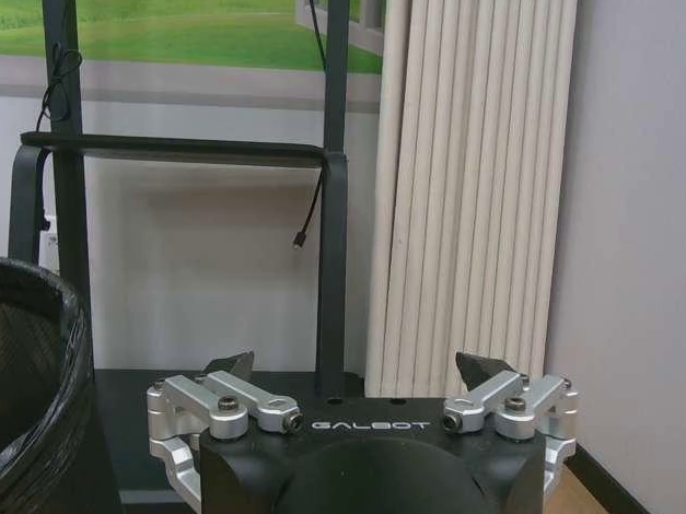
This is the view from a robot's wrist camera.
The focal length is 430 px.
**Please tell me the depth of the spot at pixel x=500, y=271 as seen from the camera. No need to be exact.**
Close to 89 cm.

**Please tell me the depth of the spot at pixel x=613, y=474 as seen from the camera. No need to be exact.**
Close to 74 cm.

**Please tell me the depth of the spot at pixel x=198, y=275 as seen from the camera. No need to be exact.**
Close to 100 cm.

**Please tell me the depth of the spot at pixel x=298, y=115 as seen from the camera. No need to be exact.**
Close to 96 cm.

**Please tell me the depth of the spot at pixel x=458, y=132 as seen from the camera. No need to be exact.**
Close to 85 cm.

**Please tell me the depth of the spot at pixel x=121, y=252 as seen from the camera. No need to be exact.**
Close to 98 cm.

